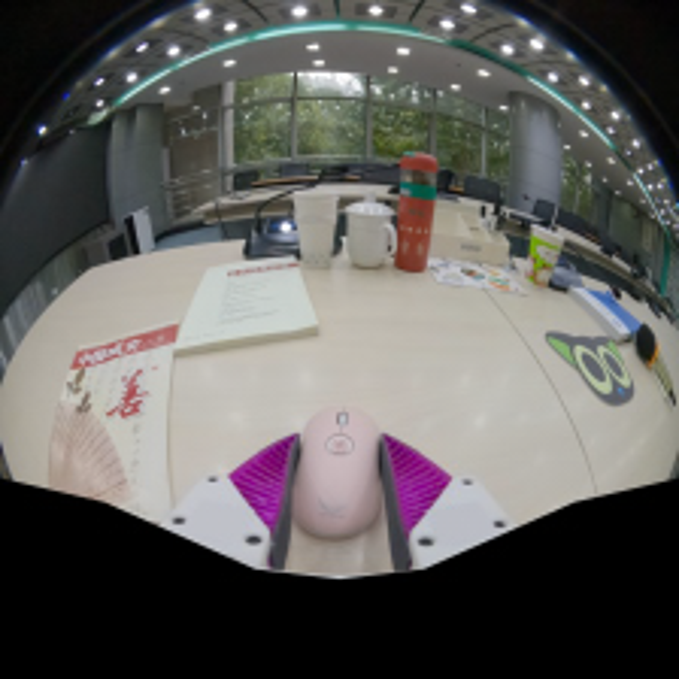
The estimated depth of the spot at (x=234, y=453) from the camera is 18.8 centimeters.
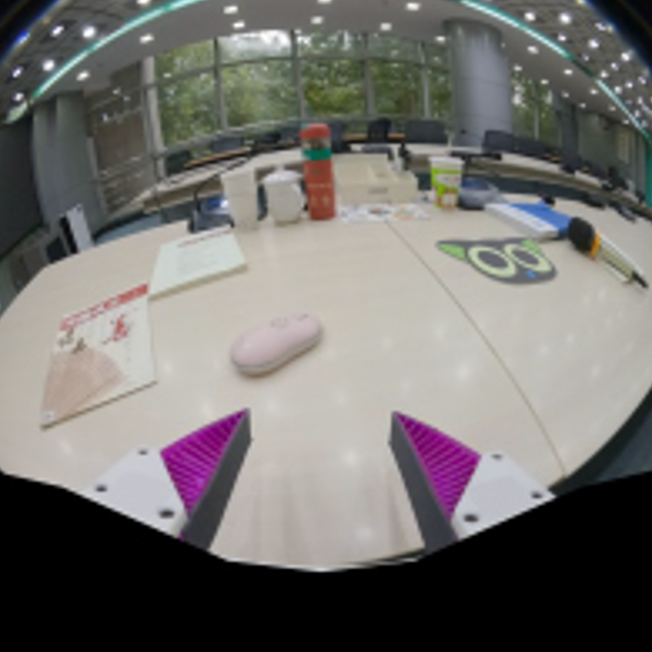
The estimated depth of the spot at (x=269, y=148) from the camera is 246.9 centimeters.
